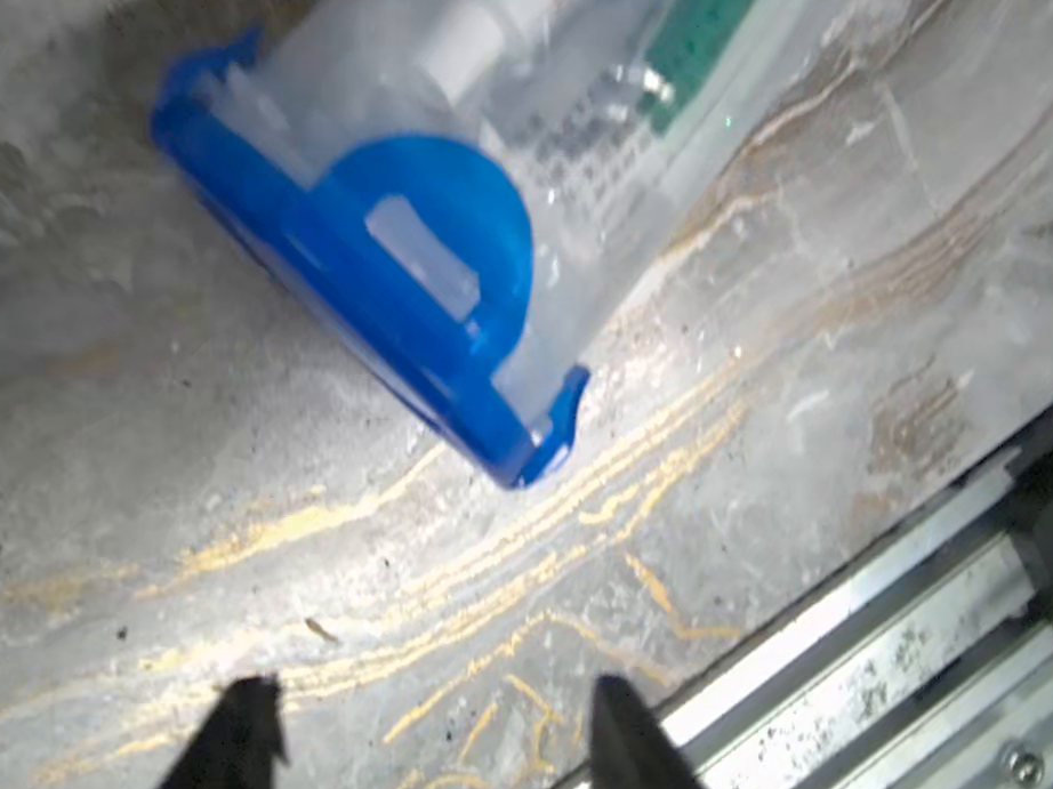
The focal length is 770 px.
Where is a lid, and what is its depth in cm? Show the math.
Pixel: (398, 246)
Edges: (315, 314), (476, 150)
Apparent size = sqrt((476 - 315)^2 + (314 - 150)^2) = 230 px
True size: about 3.3 cm
Depth = focal length * true size / apparent size = 770 * 3.3 / 230 = 11.0 cm
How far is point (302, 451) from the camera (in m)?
0.19
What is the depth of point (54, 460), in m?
0.18
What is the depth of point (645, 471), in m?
0.20
